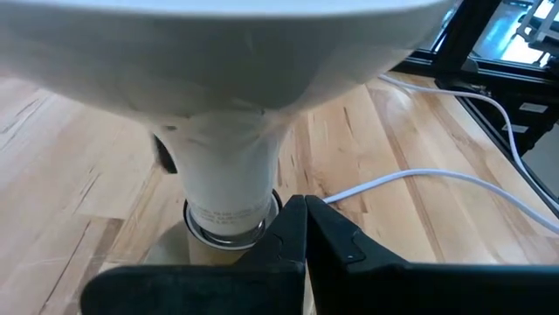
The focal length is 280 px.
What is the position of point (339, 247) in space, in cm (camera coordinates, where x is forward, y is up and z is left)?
(6.6, -2.0, -1.4)

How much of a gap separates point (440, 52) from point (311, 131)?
0.928ft

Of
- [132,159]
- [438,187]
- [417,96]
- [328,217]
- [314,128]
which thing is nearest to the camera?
[328,217]

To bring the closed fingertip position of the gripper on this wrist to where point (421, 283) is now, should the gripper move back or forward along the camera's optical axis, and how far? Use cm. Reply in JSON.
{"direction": "back", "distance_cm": 7.4}

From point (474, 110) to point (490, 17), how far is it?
0.135 meters

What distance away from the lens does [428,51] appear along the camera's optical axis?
0.441m

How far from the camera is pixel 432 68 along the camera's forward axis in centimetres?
43.3

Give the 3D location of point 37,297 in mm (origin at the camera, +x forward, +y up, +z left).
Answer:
(149, -73, 130)

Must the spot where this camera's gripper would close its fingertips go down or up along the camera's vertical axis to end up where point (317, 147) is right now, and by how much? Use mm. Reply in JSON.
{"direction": "up", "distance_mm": 31}

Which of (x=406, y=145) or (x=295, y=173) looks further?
(x=406, y=145)

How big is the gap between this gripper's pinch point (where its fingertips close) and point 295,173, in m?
0.137

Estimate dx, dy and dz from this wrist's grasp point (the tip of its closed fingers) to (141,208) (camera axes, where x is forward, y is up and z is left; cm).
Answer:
(8.9, -1.5, 10.9)

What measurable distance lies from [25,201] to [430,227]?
29.5cm

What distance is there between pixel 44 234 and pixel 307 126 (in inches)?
9.02

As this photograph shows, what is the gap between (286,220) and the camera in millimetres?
80

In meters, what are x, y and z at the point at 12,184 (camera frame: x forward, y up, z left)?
(0.196, -0.017, 0.189)

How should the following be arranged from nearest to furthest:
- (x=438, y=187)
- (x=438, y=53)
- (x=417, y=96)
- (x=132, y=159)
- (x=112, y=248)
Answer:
(x=112, y=248), (x=132, y=159), (x=438, y=187), (x=417, y=96), (x=438, y=53)

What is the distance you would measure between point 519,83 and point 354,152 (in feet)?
1.230

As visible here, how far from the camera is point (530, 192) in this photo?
27.3cm

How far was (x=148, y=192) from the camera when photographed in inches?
8.25

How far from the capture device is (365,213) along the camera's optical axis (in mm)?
225

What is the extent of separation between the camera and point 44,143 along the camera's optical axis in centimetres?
22.8

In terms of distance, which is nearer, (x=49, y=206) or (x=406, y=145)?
(x=49, y=206)

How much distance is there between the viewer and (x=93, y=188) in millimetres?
204

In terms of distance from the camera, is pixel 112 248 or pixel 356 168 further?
pixel 356 168

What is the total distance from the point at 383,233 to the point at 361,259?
16.9 cm

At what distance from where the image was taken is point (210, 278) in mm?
35
